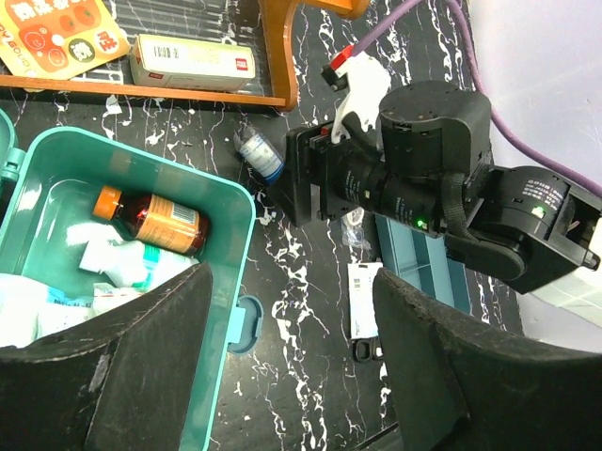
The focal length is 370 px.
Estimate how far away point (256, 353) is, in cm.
42.0
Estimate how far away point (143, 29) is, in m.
0.387
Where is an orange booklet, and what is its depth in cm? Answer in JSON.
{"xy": [55, 39], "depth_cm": 32.9}
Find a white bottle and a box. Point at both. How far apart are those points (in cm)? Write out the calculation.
White bottle: pixel (138, 265), depth ≈ 32.0 cm
Box: pixel (164, 61), depth ≈ 33.9 cm
Gap in the image plane ≈ 18.7 cm
Depth gap = 33.9 - 32.0 = 1.9 cm
Distance = sqrt(gap in the image plane^2 + depth gap^2) = sqrt(18.7^2 + 1.9^2) = 18.8 cm
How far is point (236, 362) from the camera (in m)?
0.408
